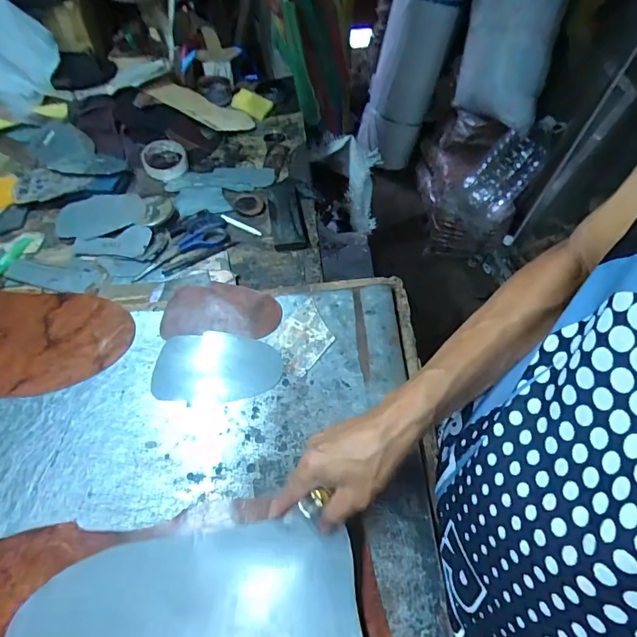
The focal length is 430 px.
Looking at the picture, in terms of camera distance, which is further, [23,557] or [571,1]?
[571,1]

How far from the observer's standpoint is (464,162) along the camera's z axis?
1.832 metres

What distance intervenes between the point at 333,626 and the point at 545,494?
0.243 metres

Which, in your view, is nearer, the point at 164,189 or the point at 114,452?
the point at 114,452

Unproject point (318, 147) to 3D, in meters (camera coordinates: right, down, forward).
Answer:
(0.001, -0.435, 1.086)

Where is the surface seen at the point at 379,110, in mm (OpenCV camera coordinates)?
(311, -1060, 2180)

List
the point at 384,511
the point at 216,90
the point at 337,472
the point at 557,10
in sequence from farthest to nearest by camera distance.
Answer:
the point at 557,10 → the point at 216,90 → the point at 384,511 → the point at 337,472

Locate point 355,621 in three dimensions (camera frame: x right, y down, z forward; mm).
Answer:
(33, 269, 379)

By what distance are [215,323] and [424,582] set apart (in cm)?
38.6

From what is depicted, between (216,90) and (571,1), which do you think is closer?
(216,90)

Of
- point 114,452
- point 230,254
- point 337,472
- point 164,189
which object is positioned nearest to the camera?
point 337,472

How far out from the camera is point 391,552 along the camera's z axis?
0.413 m

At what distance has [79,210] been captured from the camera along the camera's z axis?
2.464ft

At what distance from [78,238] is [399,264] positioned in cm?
134.7

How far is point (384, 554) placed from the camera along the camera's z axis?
0.412 m

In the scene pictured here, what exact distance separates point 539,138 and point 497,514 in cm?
165.3

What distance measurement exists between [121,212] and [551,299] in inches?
26.55

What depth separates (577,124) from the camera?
4.836ft

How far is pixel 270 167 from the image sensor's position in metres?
0.865

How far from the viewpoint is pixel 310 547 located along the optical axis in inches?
16.03

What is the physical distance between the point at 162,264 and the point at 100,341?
166 millimetres

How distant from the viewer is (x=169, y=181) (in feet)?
2.779

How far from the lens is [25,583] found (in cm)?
41.7
